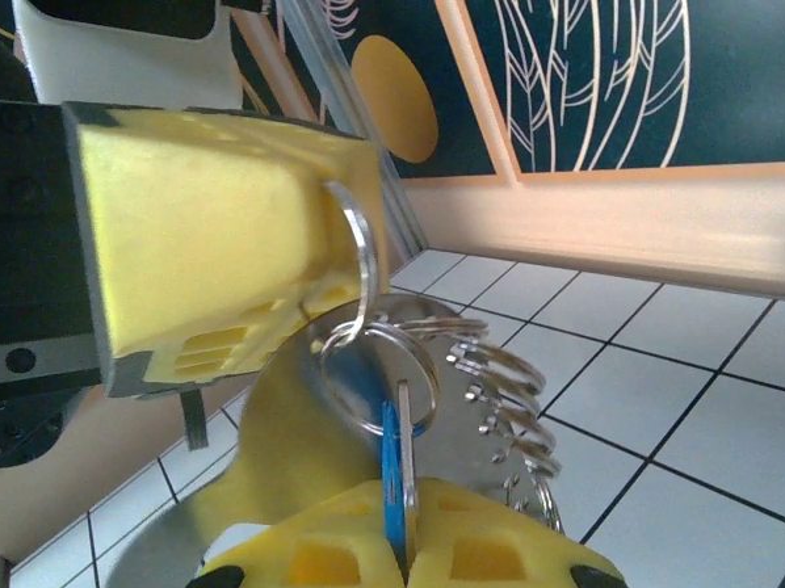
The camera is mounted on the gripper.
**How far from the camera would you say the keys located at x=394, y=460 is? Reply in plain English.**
It's 3 inches away.

